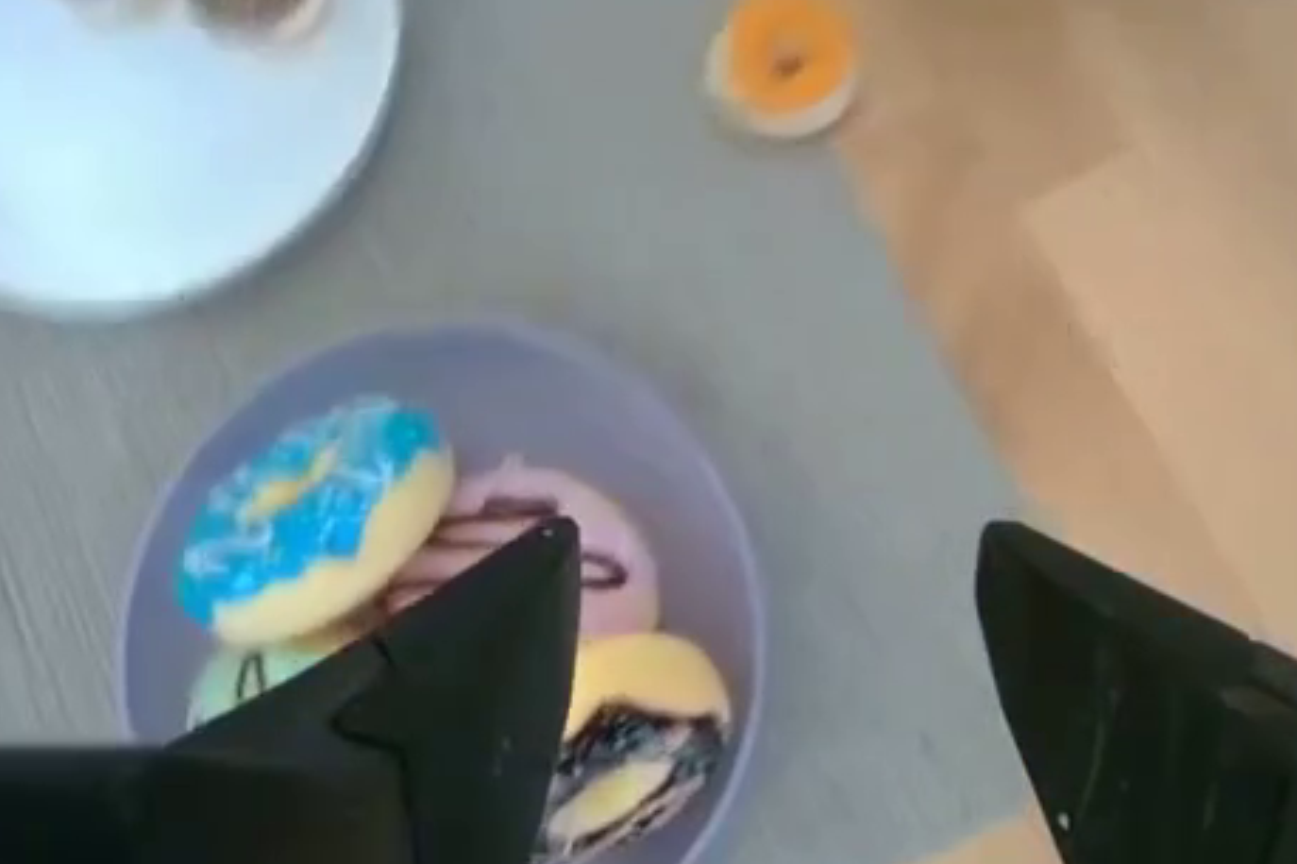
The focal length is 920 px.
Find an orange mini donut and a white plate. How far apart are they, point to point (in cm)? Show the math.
Orange mini donut: at (783, 46), depth ≈ 30.8 cm
White plate: at (103, 160), depth ≈ 33.3 cm
Gap across the image ≈ 24.8 cm
Depth gap = 33.3 - 30.8 = 2.5 cm
Straight-line distance = √(gap across the image² + depth gap²) = √(24.8² + 2.5²) = 24.9 cm
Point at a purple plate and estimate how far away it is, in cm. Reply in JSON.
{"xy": [525, 395], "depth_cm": 30.5}
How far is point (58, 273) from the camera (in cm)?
32.0
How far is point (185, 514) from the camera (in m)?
0.287
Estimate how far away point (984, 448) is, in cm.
30.5
